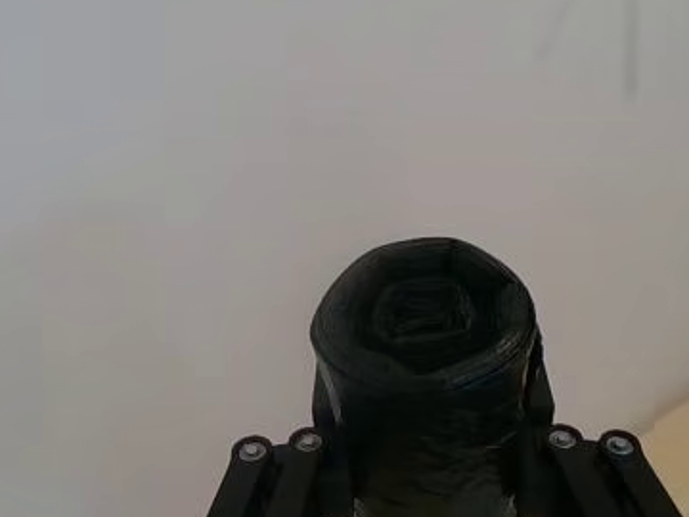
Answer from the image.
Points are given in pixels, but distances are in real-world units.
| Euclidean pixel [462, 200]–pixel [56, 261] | 227 mm |
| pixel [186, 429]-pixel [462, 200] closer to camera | pixel [186, 429] |
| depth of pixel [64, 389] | 328 mm |
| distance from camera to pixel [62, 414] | 329 mm |
